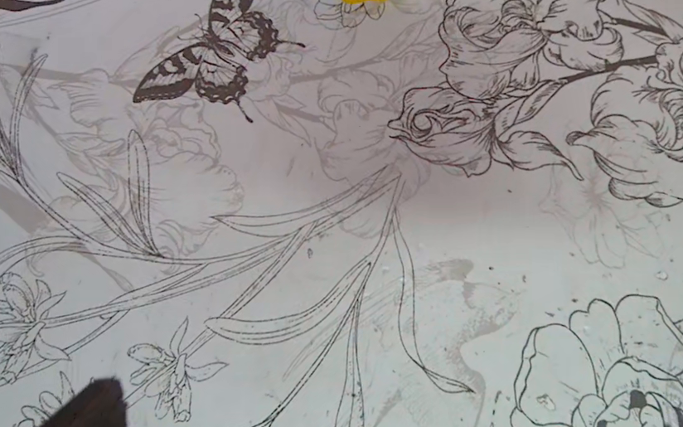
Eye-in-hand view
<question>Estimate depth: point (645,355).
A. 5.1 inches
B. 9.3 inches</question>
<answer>B</answer>
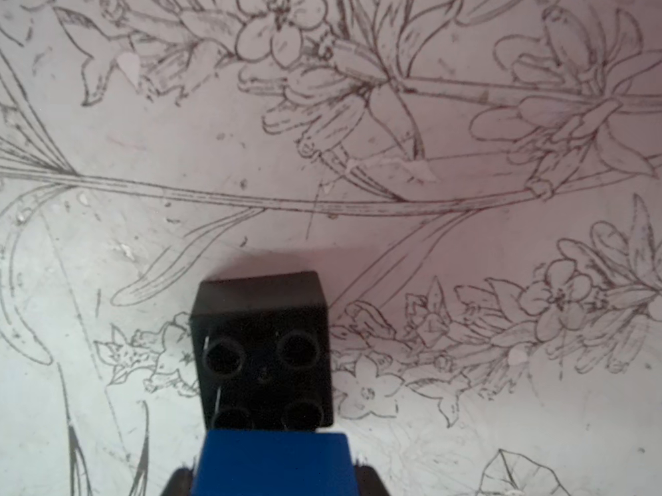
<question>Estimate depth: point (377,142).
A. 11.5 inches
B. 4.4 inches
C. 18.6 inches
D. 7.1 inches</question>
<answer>B</answer>
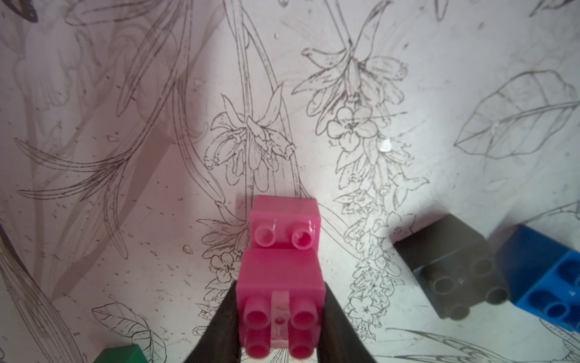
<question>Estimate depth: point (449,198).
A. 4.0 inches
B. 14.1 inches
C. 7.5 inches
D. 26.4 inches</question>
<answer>A</answer>
